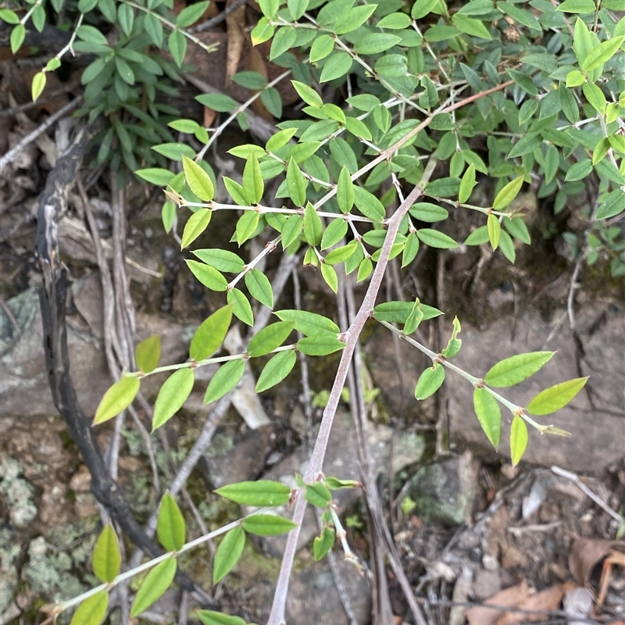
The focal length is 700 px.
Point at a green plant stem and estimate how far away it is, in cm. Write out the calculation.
Location: (151, 565)
Opposite edges: (54, 612), (269, 508)
Apparent span = √((269 - 54)² + (612 - 508)²) = 239 px
True span ≈ 8.5 cm
Depth = focal length × true span / apparent span = 700 × 8.5 / 239 = 24.9 cm
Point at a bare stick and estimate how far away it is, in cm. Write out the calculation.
Location: (334, 396)
Opposite edges: (269, 624), (431, 162)
Apparent span = √((431 - 269)² + (624 - 162)²) = 490 px
True span ≈ 17.9 cm
Depth = focal length × true span / apparent span = 700 × 17.9 / 490 = 25.6 cm
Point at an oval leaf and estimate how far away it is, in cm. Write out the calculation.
Location: (257, 493)
Opposite edges: (215, 491), (290, 493)
Apparent span = √((290 - 215)² + (493 - 491)²) = 75 px
True span ≈ 2.7 cm
Depth = focal length × true span / apparent span = 700 × 2.7 / 75 = 25.2 cm
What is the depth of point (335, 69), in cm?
31.3
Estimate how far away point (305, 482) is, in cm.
25.5
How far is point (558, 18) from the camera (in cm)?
31.2
